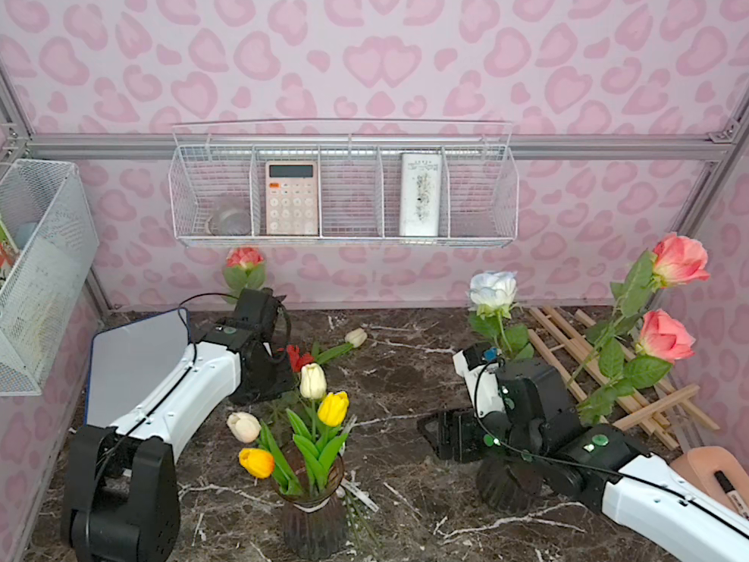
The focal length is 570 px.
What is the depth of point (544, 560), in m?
0.88
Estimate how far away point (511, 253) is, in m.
1.18
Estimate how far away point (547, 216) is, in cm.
111.1
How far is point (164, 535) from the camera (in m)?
0.53
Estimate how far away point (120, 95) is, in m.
0.93
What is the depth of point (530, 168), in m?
1.03
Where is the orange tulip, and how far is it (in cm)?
(259, 463), 64.8 cm
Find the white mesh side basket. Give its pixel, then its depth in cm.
(9, 347), 73.7 cm
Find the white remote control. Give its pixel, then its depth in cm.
(421, 174), 93.4 cm
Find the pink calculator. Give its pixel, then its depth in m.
(292, 202), 0.957 m
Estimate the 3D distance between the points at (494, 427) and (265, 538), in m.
0.43
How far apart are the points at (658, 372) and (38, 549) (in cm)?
94.5
